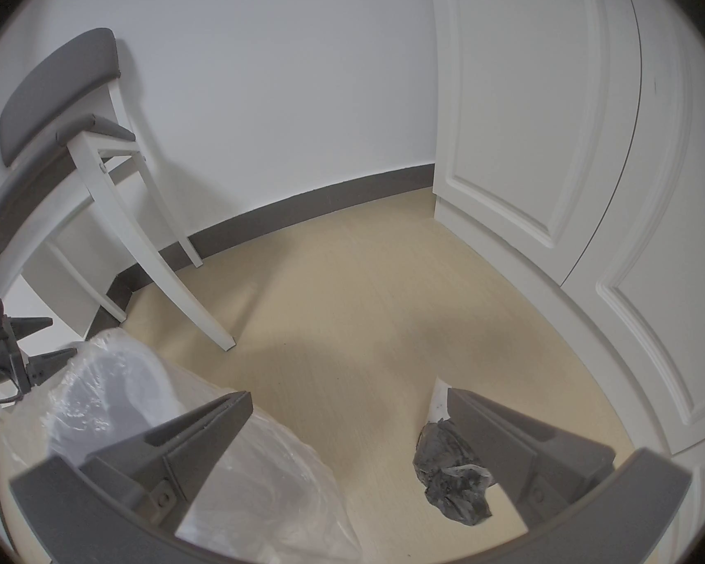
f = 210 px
Quick sanity check: the spot at 277,316 more than 100 centimeters out from the camera? Return a boolean.
False
Tell me the distance from the camera to the spot at 386,158. [cm]
65.8 centimeters.
depth check: the spot at 307,365 vs the spot at 472,246, which is farther
The spot at 472,246.
please estimate depth for the spot at 276,177
[cm]
57.2 centimeters.
